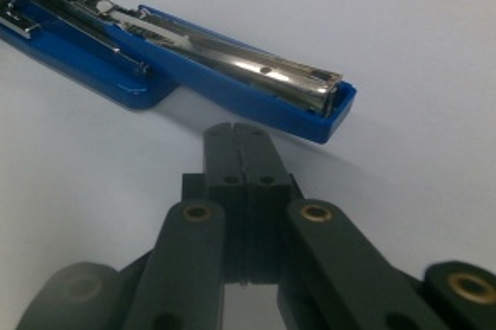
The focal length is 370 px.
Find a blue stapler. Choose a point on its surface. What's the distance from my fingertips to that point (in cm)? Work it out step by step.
Where the fingertips would meet: at (229, 152), depth ≈ 11.2 cm
Blue stapler: at (132, 51), depth ≈ 17.2 cm
Forward = object depth - fingertip depth = 17.2 - 11.2 = 6.0 cm
Right of the fingertips ≈ -4.1 cm
Down from the fingertips ≈ -4.4 cm
Total distance = √(forward² + right² + down²) = √(6.0² + (-4.1)² + (-4.4)²) = 8.5 cm
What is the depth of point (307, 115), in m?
0.13
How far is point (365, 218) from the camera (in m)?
0.13
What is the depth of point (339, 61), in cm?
19.7
